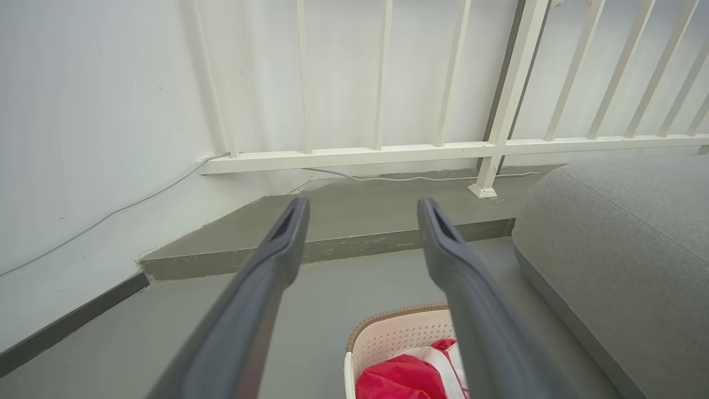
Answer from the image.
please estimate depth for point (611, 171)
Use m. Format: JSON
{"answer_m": 0.503}
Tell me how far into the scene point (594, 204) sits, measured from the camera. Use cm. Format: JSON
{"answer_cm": 47.1}
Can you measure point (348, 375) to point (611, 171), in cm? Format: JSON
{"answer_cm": 59.7}
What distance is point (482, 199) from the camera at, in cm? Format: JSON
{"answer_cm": 89.1}
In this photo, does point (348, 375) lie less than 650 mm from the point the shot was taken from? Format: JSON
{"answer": true}
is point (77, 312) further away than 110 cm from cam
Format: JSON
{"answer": false}
